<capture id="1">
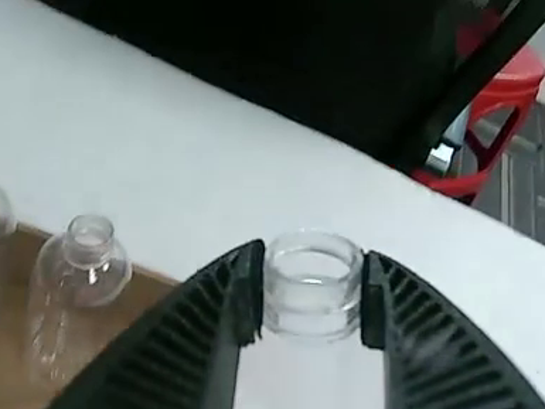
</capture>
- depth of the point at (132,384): 95 millimetres
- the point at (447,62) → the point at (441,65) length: 8 millimetres
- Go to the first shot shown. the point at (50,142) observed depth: 450 millimetres
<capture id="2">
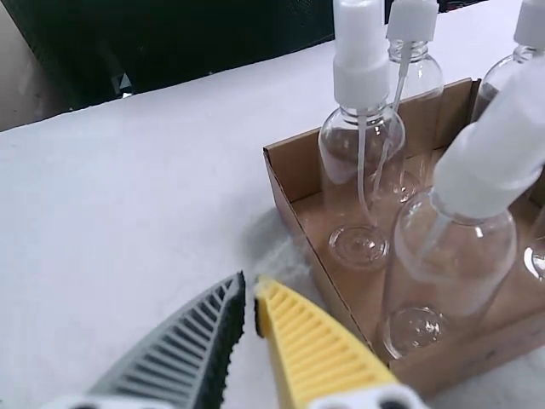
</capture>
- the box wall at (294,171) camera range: 246 millimetres
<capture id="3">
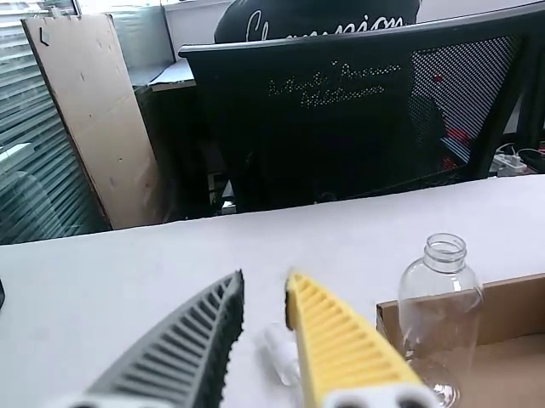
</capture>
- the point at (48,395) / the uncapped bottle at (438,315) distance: 275 millimetres
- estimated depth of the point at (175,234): 455 millimetres
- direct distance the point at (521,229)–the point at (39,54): 1026 millimetres
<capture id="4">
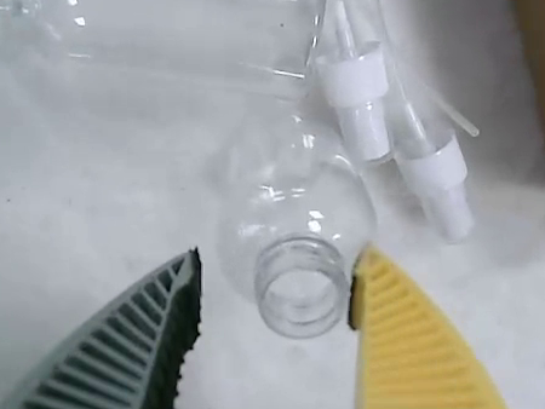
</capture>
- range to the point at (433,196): 216 millimetres
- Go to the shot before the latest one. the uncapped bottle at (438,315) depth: 196 millimetres
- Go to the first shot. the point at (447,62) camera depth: 634 millimetres
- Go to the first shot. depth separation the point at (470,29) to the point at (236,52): 136 millimetres
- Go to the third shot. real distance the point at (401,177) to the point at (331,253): 336 millimetres
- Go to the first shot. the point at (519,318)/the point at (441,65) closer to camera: the point at (519,318)
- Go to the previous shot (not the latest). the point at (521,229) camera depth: 372 millimetres
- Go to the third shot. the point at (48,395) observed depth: 281 millimetres
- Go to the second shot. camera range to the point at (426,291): 140 millimetres
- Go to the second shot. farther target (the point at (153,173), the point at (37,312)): the point at (153,173)
